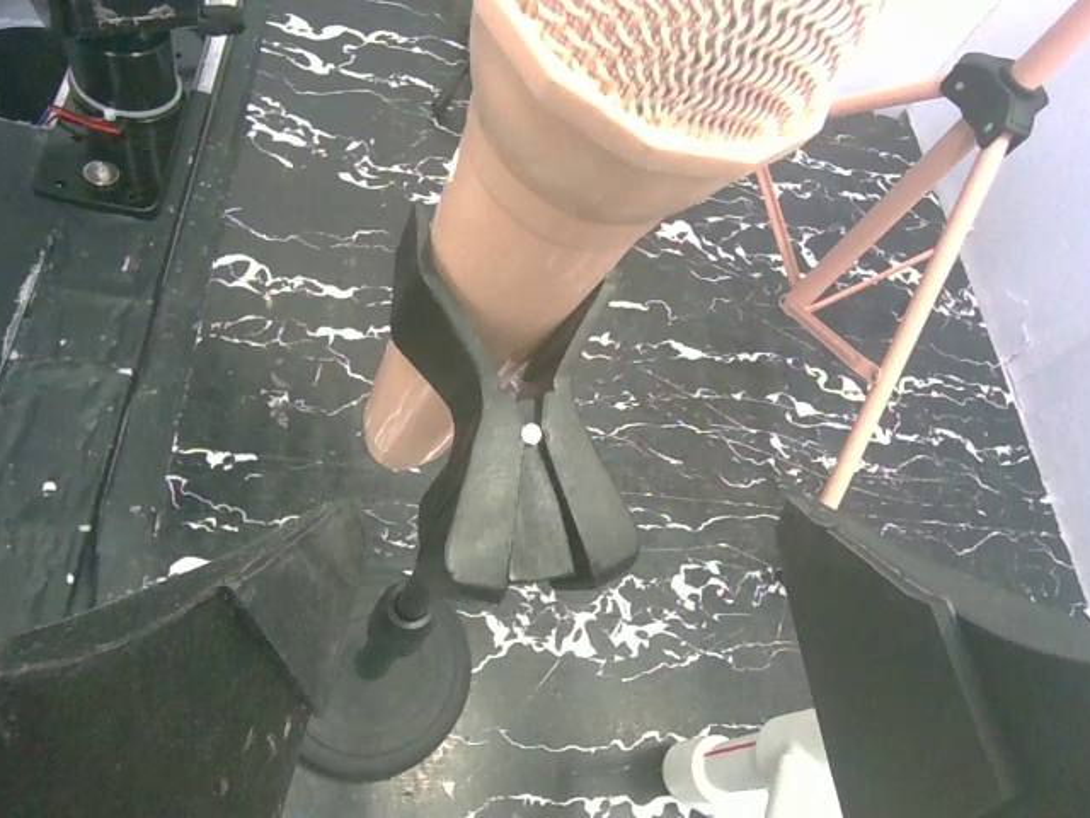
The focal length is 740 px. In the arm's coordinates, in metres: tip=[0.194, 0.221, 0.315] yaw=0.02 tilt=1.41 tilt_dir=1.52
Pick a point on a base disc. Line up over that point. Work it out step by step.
Base disc: pixel (380, 728)
Going straight down, the gripper lands at: (571, 511)
Gap right in the image ~ 0.007 m (measured parallel to the ground, though from here the point appears left of the landing spot)
Gap up in the image ~ -0.005 m
Image right, in the arm's axes = (cos(yaw), sin(yaw)) = (cos(0.02), sin(0.02)) = (1.000, 0.020)
Image up, in the arm's axes = (-sin(yaw), cos(yaw)) = (-0.020, 1.000)
Move = gap right * image right + gap up * image up = 0.007 * (1.000, 0.020) + (-0.005) * (-0.020, 1.000) = (0.007, -0.005) m
Target = tip + move = (0.194, 0.221) + (0.007, -0.005) = (0.201, 0.216) m
Distance to move = sqrt(0.007**2 + (-0.005)**2) = 0.009 m
Lined up before the move (within 0.02 m)? 0.009 < 0.02, so yes
